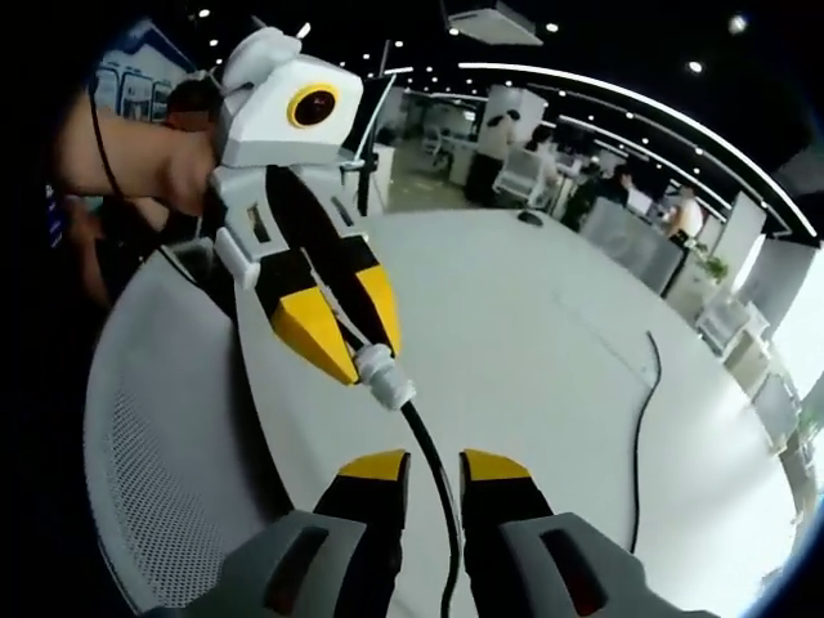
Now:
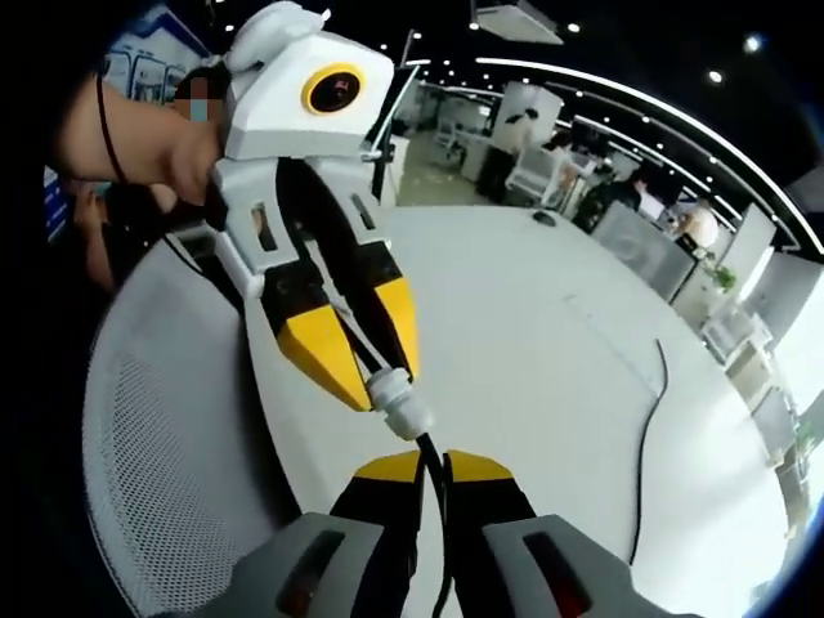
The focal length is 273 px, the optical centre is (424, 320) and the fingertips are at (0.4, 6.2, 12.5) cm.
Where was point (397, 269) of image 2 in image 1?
[374, 258]
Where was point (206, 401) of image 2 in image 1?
[201, 404]
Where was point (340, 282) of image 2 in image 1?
[324, 273]
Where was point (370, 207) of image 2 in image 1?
[348, 208]
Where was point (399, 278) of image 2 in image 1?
[377, 266]
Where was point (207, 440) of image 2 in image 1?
[203, 443]
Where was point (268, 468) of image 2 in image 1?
[260, 468]
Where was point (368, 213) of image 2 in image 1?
[347, 212]
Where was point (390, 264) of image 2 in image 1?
[368, 254]
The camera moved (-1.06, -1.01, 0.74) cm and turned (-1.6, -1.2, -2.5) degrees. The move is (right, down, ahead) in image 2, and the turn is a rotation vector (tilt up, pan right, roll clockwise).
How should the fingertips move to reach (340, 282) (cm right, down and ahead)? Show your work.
Match in image 1: (324, 273)
Lens distortion: too large to triangulate
Estimated depth ≈ 13.6 cm
Right of the camera ≈ -4.4 cm
Down from the camera ≈ -2.0 cm
From the fingertips = (right, down, depth) - fingertips = (-4.4, -2.0, 13.6) - (0.4, 6.2, 12.5) = (-4.8, -8.2, 1.1) cm
Between the fingers? no
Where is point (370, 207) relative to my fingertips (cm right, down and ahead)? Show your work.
Match in image 1: (348, 208)
Lens distortion: too large to triangulate
Estimated depth ≈ 13.6 cm
Right of the camera ≈ -2.9 cm
Down from the camera ≈ -6.1 cm
From the fingertips = (right, down, depth) - fingertips = (-2.9, -6.1, 13.6) - (0.4, 6.2, 12.5) = (-3.3, -12.3, 1.1) cm
Between the fingers? no
